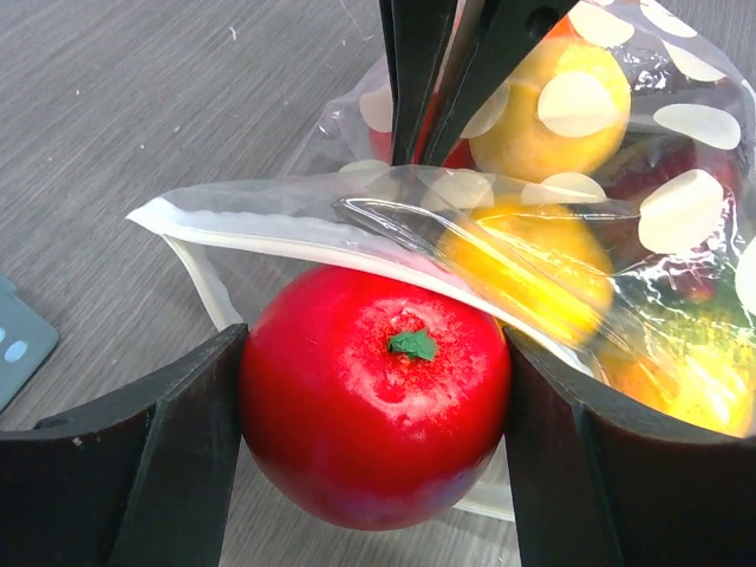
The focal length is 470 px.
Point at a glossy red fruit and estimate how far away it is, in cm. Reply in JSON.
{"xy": [378, 402], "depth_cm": 10.0}
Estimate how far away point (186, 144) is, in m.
0.258
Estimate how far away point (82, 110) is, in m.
0.261
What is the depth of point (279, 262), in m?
0.231
